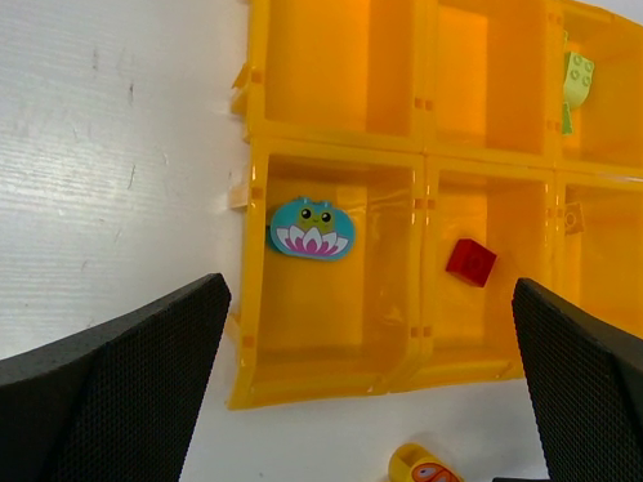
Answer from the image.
How far away does the red brick at pixel (470, 262) sit from the point where this was shot?
0.429 m

Give the straight-line distance between the lime green brick at pixel (577, 81) and the tool tip.
0.422 m

